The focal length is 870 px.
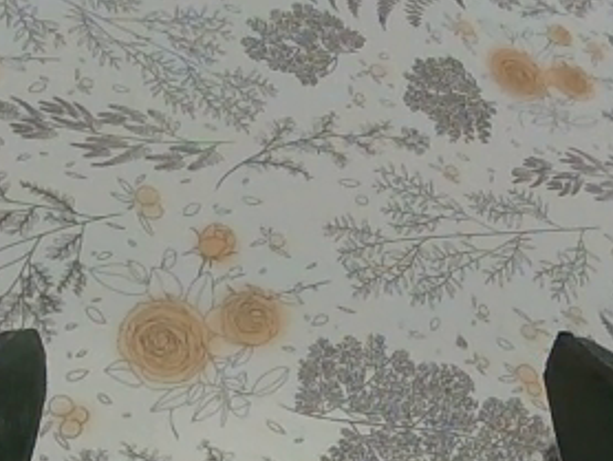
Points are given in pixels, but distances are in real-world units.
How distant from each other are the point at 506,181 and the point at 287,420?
198 millimetres

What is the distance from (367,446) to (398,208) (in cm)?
12.9

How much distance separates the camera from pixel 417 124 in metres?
0.482

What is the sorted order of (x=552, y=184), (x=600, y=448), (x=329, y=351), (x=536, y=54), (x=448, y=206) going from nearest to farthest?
(x=600, y=448) → (x=329, y=351) → (x=448, y=206) → (x=552, y=184) → (x=536, y=54)

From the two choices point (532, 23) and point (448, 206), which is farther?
point (532, 23)

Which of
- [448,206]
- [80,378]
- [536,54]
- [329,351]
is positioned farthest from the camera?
[536,54]

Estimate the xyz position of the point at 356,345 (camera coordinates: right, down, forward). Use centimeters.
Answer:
(2.3, 5.3, 39.8)

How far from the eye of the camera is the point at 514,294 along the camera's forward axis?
445mm

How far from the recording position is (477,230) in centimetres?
45.8

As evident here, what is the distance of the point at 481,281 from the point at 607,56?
22.1 cm

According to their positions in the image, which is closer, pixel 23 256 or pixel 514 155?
pixel 23 256

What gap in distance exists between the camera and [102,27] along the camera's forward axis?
44.1cm

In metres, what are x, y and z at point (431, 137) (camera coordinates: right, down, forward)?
(0.069, -0.051, 0.481)

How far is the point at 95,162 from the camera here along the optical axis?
0.400 m

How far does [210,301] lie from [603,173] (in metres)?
0.262

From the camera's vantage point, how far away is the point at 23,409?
13.9 cm

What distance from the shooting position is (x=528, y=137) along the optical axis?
50.7 cm

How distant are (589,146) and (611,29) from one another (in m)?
0.115

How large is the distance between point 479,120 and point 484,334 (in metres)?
0.136

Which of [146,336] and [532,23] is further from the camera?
[532,23]

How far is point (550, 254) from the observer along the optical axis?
467 mm

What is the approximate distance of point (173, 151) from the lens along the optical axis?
417 mm

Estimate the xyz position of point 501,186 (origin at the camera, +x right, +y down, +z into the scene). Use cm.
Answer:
(10.8, -2.4, 48.0)
